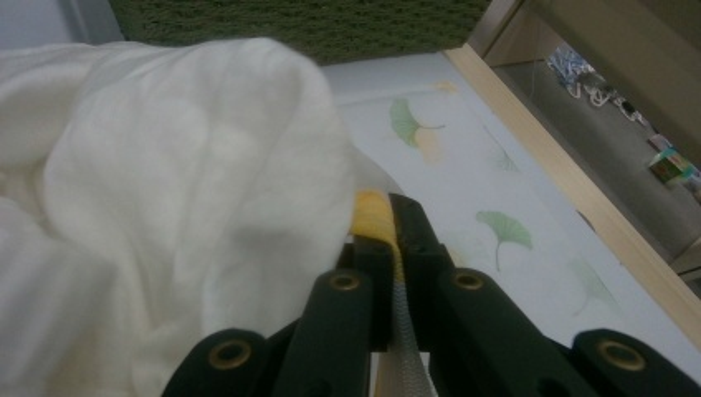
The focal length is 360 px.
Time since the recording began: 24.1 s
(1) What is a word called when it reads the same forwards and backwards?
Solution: A word that reads the same in both directions is called a palindrome.
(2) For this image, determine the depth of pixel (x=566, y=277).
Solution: roughly 29.9 cm
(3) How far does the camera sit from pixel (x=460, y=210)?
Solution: roughly 30.2 cm
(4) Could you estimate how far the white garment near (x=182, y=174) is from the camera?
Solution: roughly 16.3 cm
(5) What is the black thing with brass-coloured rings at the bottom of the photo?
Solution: The gripper's jaws
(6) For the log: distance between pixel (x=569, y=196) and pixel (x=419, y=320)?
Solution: roughly 36.8 cm
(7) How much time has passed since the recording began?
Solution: 24.1 s
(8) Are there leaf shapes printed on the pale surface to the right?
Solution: Yes, there are.
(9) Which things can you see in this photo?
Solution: White cloth, black gripper, leaf-patterned surface, dark green textured item, wooden edging, grey floor
